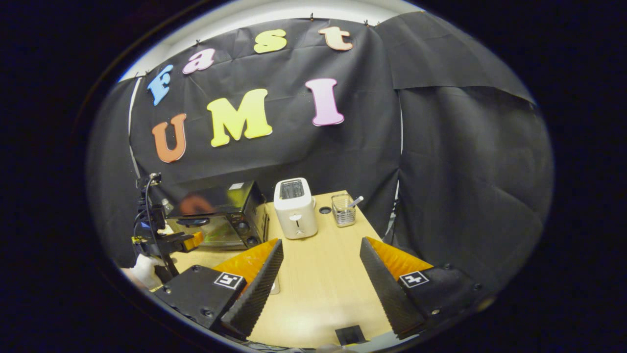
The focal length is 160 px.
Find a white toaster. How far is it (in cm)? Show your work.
Position in the image: (295, 201)
Edge pixels: (276, 211), (314, 205)
Apparent size = √((314 - 276)² + (211 - 205)²) = 38 px
Actual size ≈ 11.1 cm
Depth = focal length × actual size / apparent size = 160 × 11.1 / 38 = 46.7 cm
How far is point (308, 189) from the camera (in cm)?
50.6
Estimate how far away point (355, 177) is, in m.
0.881
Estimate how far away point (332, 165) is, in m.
0.839
